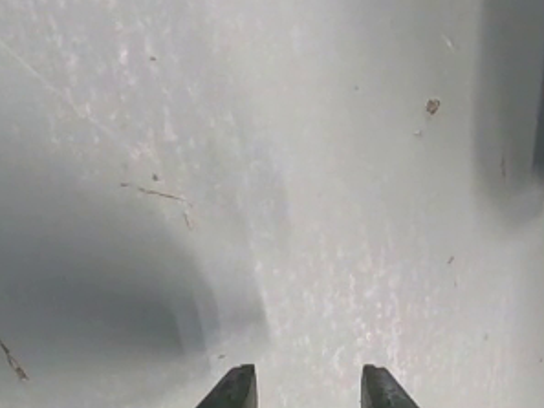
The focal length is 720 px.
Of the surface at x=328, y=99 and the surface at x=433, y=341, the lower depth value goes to the surface at x=328, y=99.
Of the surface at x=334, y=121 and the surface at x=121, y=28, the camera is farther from the surface at x=334, y=121.
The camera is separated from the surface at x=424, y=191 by 17.4cm.
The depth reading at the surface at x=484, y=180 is 18.7cm.
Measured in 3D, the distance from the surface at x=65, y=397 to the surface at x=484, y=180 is 11.7cm.
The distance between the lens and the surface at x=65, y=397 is 13.4cm.
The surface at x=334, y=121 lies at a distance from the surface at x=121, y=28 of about 5.0cm.
